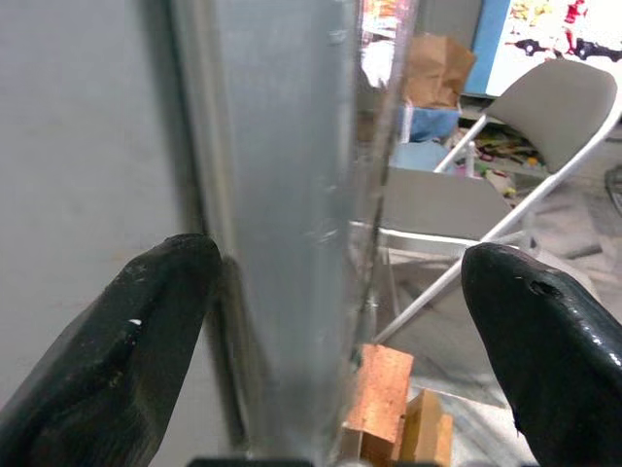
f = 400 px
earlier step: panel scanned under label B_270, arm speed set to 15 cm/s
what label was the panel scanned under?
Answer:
label B_270
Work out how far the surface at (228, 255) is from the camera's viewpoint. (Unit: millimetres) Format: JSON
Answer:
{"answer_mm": 107}
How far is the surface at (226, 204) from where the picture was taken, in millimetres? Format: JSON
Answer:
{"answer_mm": 93}
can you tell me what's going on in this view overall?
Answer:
two black gripper fingers are in the foreground, on either side of the edge of a big grey panel. behind it there's a grey folding chair, some brown cardboard boxes low down and a brown paper bag further back. a bright screen or picture shows in the top right corner.
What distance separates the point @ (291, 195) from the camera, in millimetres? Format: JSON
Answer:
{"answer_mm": 99}
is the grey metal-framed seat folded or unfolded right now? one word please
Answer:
unfolded
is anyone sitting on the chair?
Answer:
no, the chair is empty.
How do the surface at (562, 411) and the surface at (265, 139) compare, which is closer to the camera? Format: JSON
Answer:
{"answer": "surface at (562, 411)"}
